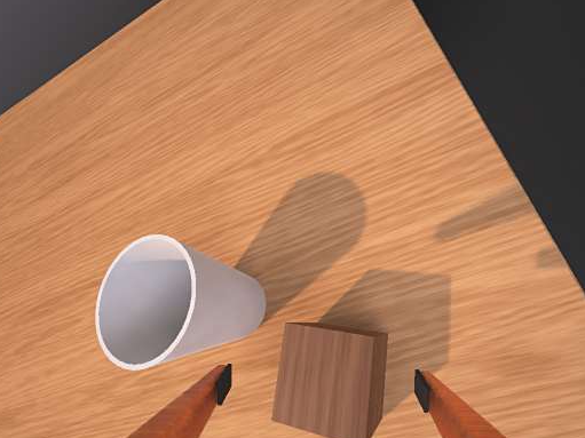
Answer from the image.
depth at the cup at (161, 300): 25 centimeters
the cube at (331, 381) depth from viewpoint: 17 centimeters
front-most of the spot at pixel (302, 52), the spot at pixel (568, 210): the spot at pixel (302, 52)
nearer the camera, the spot at pixel (81, 200) or the spot at pixel (378, 8): the spot at pixel (378, 8)
the cup at (161, 300) → the spot at pixel (302, 52) length: 29 centimeters
distant one of the spot at pixel (433, 227), the spot at pixel (259, 33): the spot at pixel (259, 33)
estimated 3D distance, the spot at pixel (259, 33) to the cube at (331, 381): 39 centimeters
